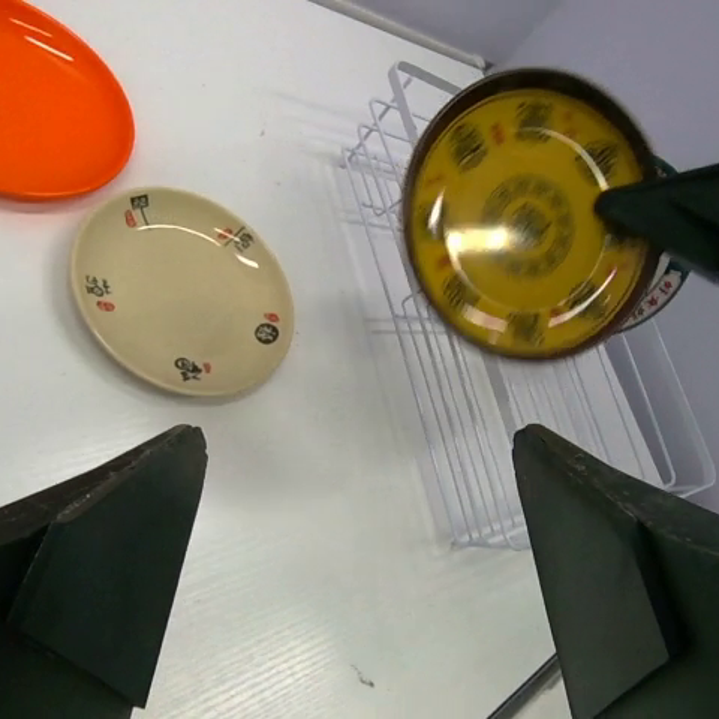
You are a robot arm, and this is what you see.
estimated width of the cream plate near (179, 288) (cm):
14.8
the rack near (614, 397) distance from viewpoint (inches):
29.6
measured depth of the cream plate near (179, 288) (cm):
39.1
